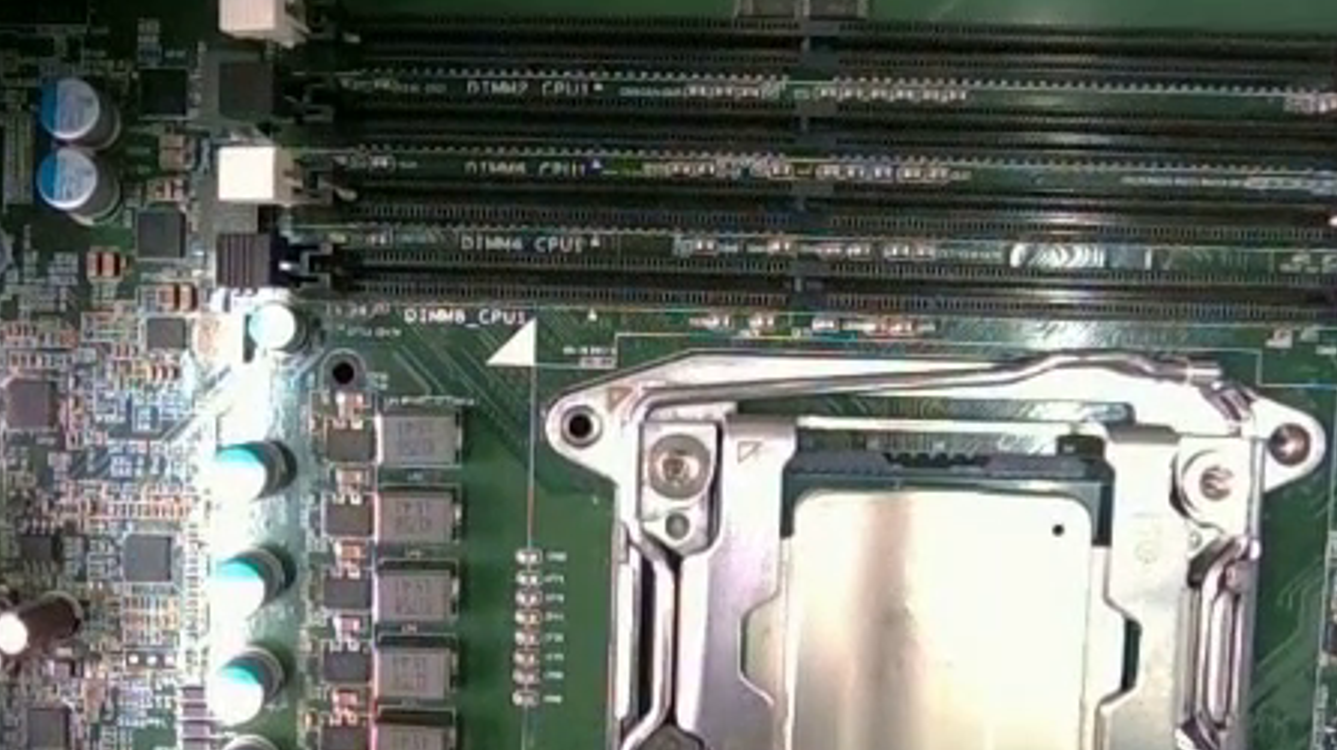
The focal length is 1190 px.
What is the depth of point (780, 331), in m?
0.160
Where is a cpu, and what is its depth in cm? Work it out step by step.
Pixel: (948, 649)
Endpoints: (773, 644), (1087, 660)
Apparent size = sqrt((1087 - 773)^2 + (660 - 644)^2) = 314 px
Real size ≈ 4.1 cm
Depth = focal length * real size / apparent size = 1190 * 4.1 / 314 = 15.5 cm
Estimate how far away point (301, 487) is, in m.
0.164
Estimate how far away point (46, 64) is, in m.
0.162
